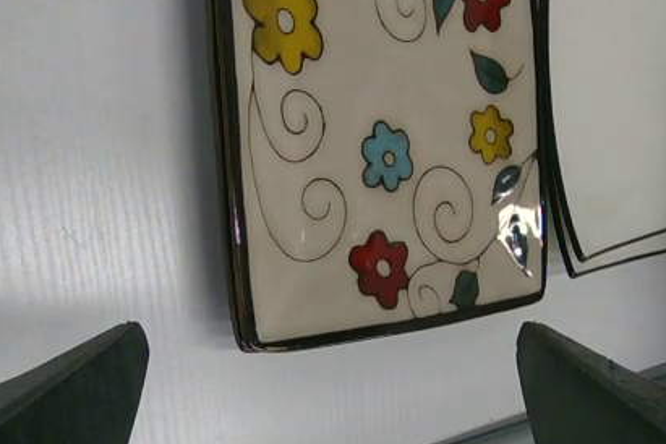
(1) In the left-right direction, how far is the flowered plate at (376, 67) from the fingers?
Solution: Right by 22 mm
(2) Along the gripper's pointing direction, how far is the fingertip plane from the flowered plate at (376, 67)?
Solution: 198 mm
